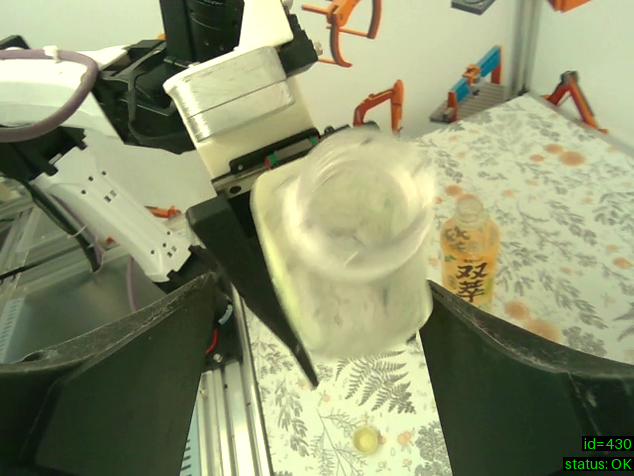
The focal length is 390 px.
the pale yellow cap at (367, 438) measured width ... 3 cm.
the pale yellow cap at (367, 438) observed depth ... 47 cm.
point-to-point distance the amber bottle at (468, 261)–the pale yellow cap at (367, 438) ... 25 cm.
